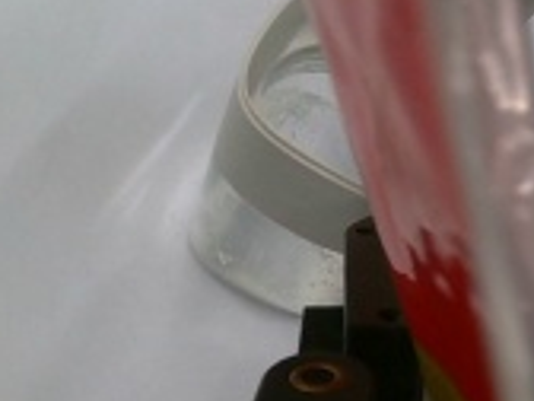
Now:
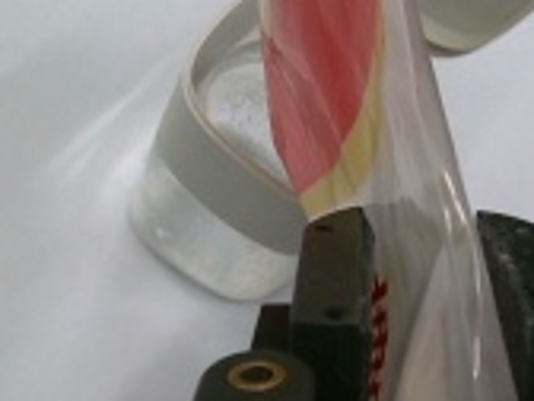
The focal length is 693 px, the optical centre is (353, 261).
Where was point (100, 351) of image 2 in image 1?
[180, 384]
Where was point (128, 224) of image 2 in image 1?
[190, 254]
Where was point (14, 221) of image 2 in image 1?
[79, 266]
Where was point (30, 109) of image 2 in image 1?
[79, 156]
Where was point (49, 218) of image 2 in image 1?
[112, 258]
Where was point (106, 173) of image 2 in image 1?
[161, 208]
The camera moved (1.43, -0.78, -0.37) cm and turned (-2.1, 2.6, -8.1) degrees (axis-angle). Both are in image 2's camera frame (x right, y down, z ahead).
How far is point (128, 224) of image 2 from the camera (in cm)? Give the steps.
Match in image 1: (190, 254)
Lens distortion: small
Without the rotation = (190, 254) rotated by (2.1, -2.6, 8.1) degrees = (161, 203)
Shift in x = 161 - 128 = 33 px
Pixels from centre = 161 - 353 = -192 px
Depth = (focal length × move right - pixels from centre × move ahead) / shift = (693 × 1.43 - (-192) × (-0.37)) / 33 = (990.99 - 71.04) / 33 = 919.95 / 33 = 27.9 cm
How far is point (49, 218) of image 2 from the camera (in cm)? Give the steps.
Match in image 1: (112, 258)
Lens distortion: small
Without the rotation = (112, 258) rotated by (2.1, -2.6, 8.1) degrees = (81, 196)
Shift in x = 81 - 49 = 32 px
Pixels from centre = 81 - 353 = -272 px
Depth = (focal length × move right - pixels from centre × move ahead) / shift = (693 × 1.43 - (-272) × (-0.37)) / 32 = (990.99 - 100.64) / 32 = 890.35 / 32 = 27.8 cm
